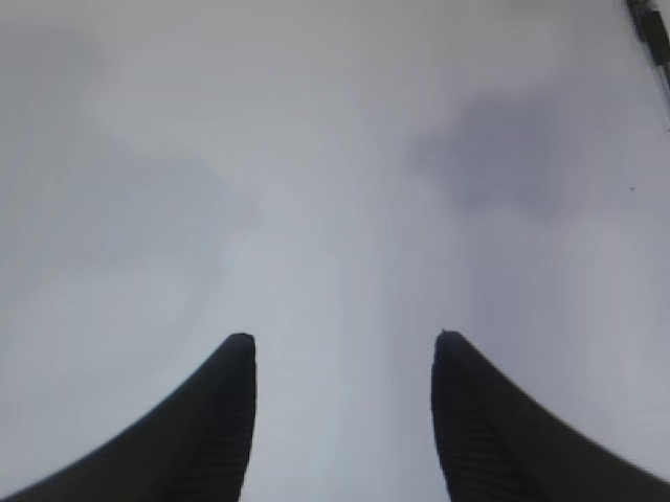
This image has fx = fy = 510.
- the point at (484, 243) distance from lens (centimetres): 30.1
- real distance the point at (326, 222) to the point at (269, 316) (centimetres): 6.6
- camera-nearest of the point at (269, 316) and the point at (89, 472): point at (89, 472)
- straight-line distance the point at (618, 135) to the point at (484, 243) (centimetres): 9.8
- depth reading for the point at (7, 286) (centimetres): 31.8
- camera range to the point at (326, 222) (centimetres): 30.7
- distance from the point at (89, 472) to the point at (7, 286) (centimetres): 30.2
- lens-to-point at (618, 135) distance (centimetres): 29.8
